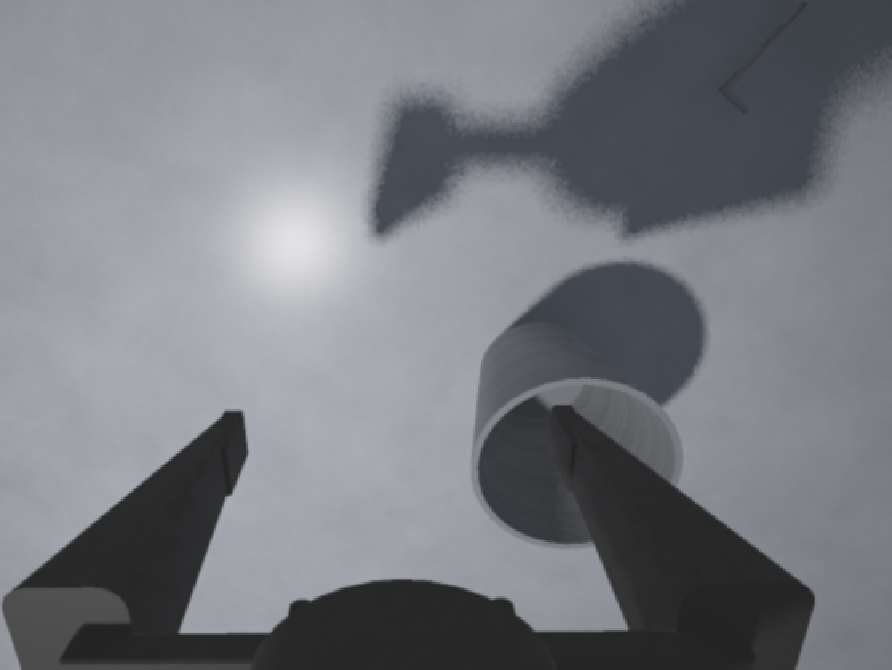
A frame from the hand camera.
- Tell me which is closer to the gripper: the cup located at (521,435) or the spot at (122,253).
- The cup located at (521,435).
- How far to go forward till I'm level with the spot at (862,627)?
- 12.3 cm.
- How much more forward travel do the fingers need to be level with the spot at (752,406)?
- 12.3 cm.
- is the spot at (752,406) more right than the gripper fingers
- Yes.
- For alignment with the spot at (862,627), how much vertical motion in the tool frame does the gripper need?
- 22.9 cm down.
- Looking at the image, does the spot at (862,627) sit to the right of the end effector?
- Yes.
